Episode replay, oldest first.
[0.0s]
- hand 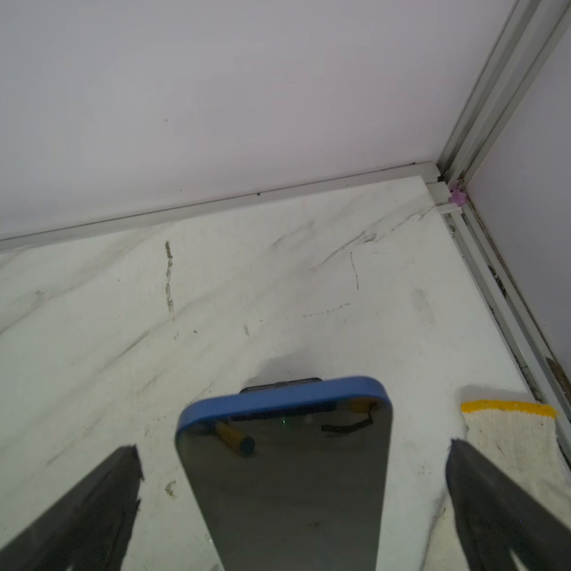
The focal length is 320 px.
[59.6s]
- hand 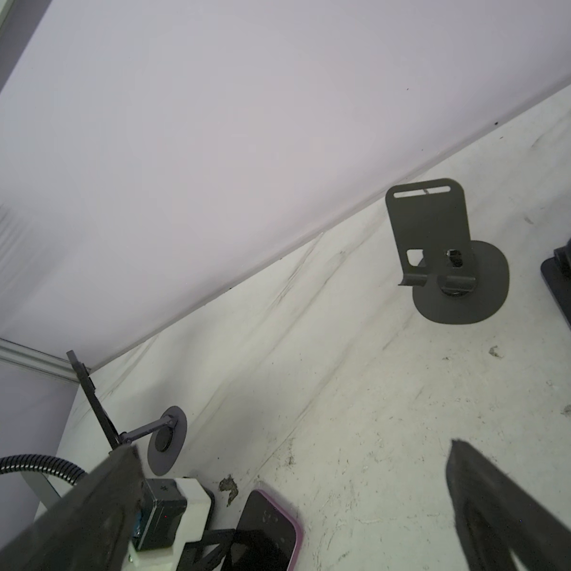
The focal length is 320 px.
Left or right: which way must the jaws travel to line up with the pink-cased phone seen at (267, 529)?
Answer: Left
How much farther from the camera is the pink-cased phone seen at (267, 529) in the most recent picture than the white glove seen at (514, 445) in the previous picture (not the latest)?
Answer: 2.7 inches
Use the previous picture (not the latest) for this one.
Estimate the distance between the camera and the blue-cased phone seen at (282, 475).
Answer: ~4.4 inches
